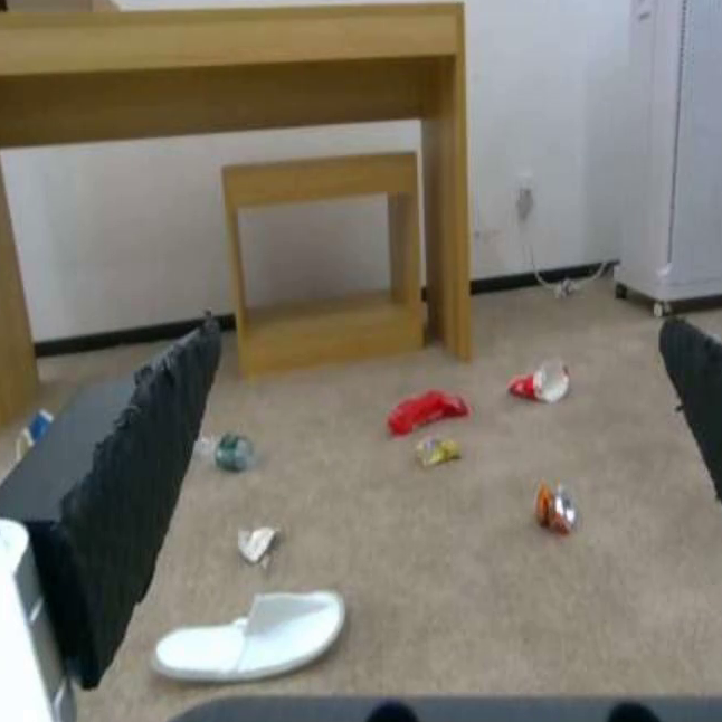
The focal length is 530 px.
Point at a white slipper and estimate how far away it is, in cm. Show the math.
Position in the image: (288, 629)
Edge pixels: (153, 660), (344, 618)
Size in pixels = sqrt((344 - 153)**2 + (660 - 618)**2) = 196 px
Actual size ~ 26.4 cm
Depth = focal length * actual size / size in pixels = 530 * 26.4 / 196 = 71.4 cm
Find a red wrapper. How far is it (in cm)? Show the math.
Position in the image: (434, 406)
Edge pixels: (388, 422), (462, 399)
Size in pixels = sqrt((462 - 388)**2 + (422 - 399)**2) = 77 px
Actual size ~ 19.9 cm
Depth = focal length * actual size / size in pixels = 530 * 19.9 / 77 = 137.0 cm
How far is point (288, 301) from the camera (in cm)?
211.9
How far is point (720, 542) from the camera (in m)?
0.894
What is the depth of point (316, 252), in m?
2.109
